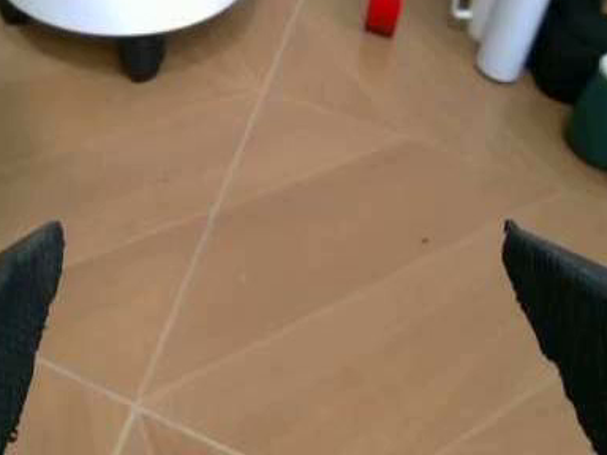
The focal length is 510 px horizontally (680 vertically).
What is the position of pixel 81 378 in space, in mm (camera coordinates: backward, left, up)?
(-441, 203, -104)

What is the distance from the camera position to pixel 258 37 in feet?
2.651

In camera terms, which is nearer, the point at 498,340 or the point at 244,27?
the point at 498,340

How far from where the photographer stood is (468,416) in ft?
1.630

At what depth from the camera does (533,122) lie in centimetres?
78.5

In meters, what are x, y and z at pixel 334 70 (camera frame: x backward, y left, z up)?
(-0.785, -0.044, 0.177)

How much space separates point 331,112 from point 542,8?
31.9 centimetres

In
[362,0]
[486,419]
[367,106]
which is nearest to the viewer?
[486,419]

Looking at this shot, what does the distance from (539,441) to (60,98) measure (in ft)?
2.048

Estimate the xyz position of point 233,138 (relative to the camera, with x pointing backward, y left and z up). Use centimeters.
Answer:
(-66.1, 9.3, 8.7)

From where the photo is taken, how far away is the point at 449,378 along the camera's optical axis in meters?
0.516

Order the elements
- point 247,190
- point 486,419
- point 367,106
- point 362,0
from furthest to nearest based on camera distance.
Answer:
1. point 362,0
2. point 367,106
3. point 247,190
4. point 486,419

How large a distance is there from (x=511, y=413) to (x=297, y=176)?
300 millimetres

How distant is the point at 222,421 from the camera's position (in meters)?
0.446

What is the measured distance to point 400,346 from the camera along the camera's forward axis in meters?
0.526

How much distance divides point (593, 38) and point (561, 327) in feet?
2.493

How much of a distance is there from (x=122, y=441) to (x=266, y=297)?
0.592ft

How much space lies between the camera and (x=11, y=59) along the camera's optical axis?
680mm

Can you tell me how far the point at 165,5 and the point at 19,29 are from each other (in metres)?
0.266

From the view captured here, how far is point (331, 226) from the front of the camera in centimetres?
60.2

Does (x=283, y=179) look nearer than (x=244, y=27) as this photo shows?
Yes

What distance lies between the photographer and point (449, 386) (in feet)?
1.674

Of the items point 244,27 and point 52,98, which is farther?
point 244,27
